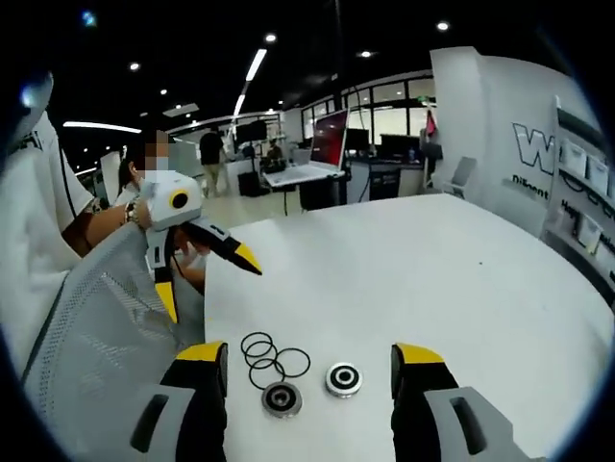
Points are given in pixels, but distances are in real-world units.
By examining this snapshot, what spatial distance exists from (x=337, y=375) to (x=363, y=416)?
5.8cm

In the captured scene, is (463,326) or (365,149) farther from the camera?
(365,149)

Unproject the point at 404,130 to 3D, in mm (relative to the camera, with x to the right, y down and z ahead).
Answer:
(1612, -1969, 2810)

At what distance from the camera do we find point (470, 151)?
1449 mm

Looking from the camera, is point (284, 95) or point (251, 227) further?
point (284, 95)

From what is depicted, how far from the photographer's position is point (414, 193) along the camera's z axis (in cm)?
220.5

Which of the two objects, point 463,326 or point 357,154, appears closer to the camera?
point 463,326

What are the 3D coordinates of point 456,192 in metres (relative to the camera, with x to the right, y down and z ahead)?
(1.526, -0.545, 1.659)

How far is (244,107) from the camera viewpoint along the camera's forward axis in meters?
4.103

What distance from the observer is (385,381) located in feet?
0.614

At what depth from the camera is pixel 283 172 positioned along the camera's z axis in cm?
83.4

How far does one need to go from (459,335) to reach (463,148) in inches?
88.37

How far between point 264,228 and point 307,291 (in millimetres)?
292

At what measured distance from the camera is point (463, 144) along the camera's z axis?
4.940 ft

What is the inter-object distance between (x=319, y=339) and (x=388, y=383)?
0.361ft

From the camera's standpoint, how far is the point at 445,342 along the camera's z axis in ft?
0.718

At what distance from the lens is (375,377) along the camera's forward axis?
0.194 m
